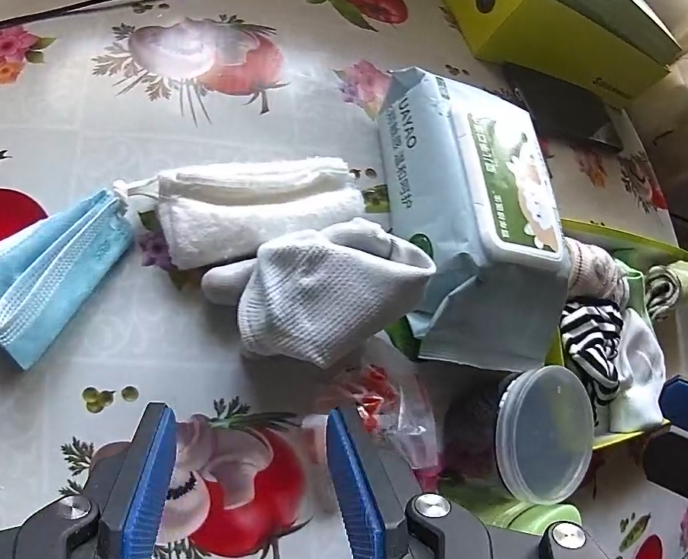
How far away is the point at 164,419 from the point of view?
0.349 ft

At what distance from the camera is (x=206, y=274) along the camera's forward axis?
213mm

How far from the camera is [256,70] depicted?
0.917ft

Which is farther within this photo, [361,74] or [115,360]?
[361,74]

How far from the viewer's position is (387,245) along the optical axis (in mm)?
215

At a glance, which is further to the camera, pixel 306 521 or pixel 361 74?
pixel 361 74

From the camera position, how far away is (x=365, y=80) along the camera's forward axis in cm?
31.5

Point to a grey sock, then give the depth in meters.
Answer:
(319, 293), 0.200 meters

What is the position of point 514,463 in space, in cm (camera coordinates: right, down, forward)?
(8.4, 8.3, 19.9)

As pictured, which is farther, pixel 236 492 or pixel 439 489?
pixel 439 489

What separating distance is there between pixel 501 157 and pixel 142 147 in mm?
197

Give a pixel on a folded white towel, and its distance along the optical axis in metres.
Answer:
[258,208], 0.224 metres

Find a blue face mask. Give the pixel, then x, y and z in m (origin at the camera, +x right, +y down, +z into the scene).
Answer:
[43,274], at (-0.121, -0.003, 0.163)

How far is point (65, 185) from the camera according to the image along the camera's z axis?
0.208 m

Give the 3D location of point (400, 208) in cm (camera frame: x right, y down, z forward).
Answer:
(3.2, -4.0, 26.3)

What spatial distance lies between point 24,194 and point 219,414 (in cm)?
15.1

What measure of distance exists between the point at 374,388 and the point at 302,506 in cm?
6.8

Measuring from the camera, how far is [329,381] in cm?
23.1

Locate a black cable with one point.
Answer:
[66, 9]

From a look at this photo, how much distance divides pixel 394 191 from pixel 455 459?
15.6 cm

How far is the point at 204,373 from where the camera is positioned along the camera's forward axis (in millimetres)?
211
